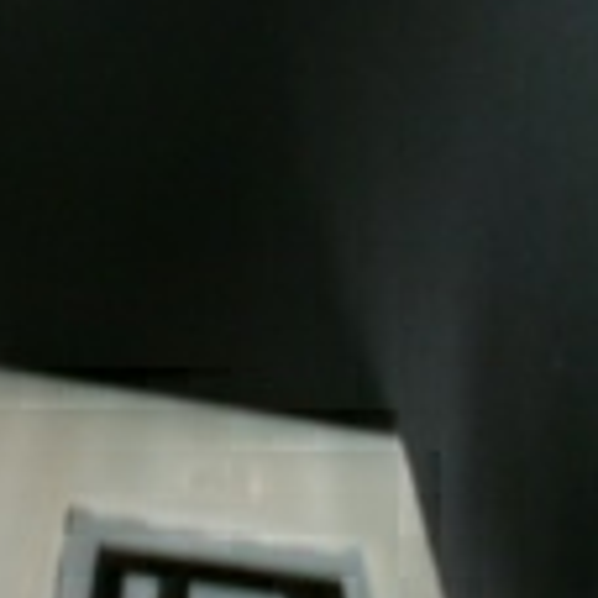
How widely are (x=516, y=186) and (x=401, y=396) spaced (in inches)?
0.62

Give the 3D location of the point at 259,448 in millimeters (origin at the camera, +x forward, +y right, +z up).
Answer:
(79, -4, -8)

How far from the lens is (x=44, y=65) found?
74 mm

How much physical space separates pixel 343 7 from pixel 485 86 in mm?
14

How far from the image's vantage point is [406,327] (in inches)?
3.23

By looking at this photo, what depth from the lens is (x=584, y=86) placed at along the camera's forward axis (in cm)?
7.9

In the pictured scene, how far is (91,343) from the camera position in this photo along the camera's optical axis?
0.08 metres

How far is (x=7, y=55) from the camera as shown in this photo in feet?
0.24

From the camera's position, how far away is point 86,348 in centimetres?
8.0

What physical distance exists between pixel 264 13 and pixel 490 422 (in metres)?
0.03

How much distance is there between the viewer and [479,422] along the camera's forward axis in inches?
3.33

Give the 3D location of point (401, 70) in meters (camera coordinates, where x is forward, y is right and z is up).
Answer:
(0.077, 0.009, 0.012)

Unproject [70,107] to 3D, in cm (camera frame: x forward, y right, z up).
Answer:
(7.5, -2.1, 1.0)

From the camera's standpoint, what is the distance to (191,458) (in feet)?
0.25

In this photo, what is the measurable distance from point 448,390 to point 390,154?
0.60 inches

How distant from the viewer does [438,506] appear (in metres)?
0.09

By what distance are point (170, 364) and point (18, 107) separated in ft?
0.07
